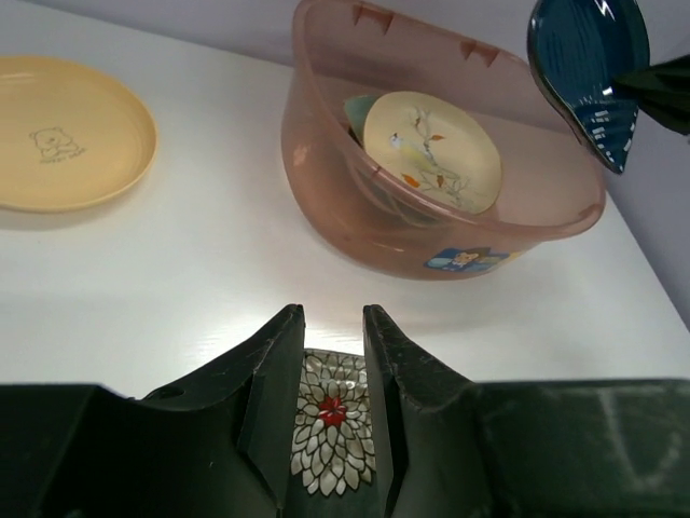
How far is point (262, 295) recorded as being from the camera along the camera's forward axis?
43.6cm

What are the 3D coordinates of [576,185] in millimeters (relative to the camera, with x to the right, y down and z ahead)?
(295, -103, 541)

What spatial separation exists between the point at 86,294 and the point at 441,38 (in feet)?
1.741

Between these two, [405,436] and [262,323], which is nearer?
[405,436]

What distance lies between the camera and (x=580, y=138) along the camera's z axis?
40.0 cm

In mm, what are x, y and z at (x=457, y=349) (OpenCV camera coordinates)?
(131, 100, 503)

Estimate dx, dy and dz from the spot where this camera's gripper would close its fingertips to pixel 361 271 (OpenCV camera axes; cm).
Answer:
(2.2, -0.9, 35.3)

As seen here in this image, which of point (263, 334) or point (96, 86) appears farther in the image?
point (96, 86)

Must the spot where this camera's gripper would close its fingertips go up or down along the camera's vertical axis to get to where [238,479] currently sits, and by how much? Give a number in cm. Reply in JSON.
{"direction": "down", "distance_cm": 1.7}

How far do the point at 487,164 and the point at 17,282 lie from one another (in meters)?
0.528

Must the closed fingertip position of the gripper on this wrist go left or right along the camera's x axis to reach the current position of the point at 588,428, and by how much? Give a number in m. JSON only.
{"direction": "right", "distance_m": 0.024}

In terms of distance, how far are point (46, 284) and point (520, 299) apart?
0.551 m

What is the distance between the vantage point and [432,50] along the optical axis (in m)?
0.582

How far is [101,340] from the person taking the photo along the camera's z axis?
0.355 meters

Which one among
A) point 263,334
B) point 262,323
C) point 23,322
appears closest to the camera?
point 263,334

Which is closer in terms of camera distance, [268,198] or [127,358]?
[127,358]

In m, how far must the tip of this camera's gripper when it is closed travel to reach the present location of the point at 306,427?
0.263

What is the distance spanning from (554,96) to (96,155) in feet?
1.488

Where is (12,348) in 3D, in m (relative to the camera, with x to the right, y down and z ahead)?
(-0.263, 0.065, 0.327)

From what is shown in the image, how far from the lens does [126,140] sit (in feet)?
1.483

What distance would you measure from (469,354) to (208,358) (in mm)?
299

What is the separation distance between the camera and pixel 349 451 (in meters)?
0.385

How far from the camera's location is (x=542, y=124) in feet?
2.017

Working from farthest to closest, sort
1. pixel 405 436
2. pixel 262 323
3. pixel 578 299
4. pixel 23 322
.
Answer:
pixel 578 299 > pixel 262 323 > pixel 23 322 > pixel 405 436

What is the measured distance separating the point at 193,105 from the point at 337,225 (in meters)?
0.248

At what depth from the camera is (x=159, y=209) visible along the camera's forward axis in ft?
1.431

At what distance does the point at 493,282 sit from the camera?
1.917 ft
